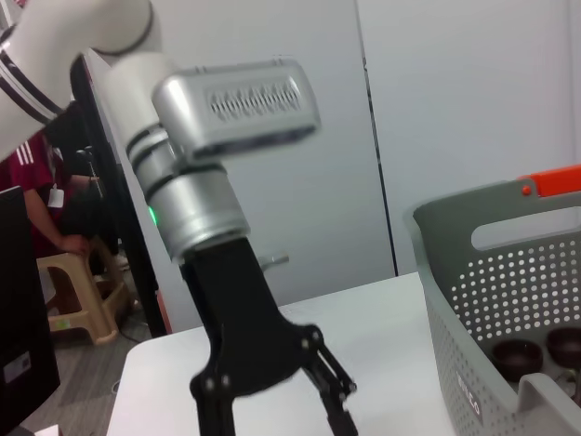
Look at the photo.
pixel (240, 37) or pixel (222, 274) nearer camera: Pixel (222, 274).
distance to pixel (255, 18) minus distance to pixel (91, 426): -1200mm.
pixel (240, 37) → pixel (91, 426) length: 1676mm.
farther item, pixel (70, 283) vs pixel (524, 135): Pixel (70, 283).
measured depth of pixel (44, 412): 2166mm.
